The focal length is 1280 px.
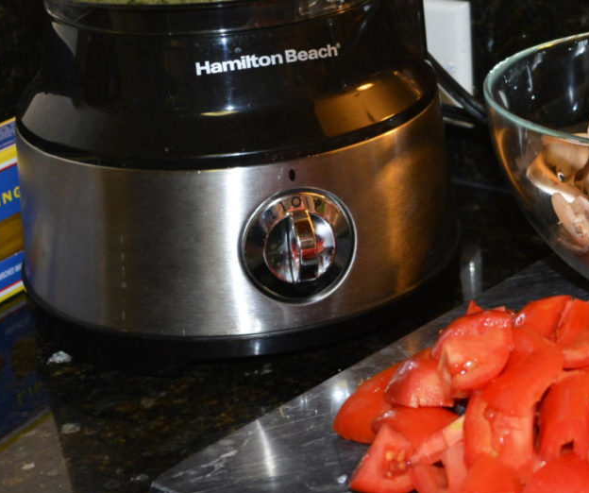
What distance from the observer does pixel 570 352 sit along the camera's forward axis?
2.29 ft

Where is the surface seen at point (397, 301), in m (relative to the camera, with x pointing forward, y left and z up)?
(0.83, -0.07, -0.04)

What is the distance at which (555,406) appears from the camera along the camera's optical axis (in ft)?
2.17

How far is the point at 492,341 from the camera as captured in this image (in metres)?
0.72

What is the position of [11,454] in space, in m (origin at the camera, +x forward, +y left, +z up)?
(0.80, 0.17, -0.12)

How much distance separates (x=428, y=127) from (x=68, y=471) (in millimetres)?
309

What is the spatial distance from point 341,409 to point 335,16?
0.78 ft

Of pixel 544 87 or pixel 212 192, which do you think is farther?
pixel 544 87

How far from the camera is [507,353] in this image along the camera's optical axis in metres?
0.71

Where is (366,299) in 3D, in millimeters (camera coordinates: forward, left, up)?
(816, -46, -34)

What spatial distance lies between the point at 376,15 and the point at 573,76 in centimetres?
20

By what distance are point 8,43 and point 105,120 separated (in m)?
0.29

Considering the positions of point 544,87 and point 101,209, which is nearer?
point 101,209

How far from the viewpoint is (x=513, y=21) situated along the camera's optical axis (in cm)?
106

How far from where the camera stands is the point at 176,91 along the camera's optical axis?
760 mm

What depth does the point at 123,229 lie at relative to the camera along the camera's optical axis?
2.57ft

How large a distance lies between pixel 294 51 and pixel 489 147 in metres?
0.39

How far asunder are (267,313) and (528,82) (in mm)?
279

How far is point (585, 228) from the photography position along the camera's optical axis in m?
0.79

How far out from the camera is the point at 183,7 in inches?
29.4
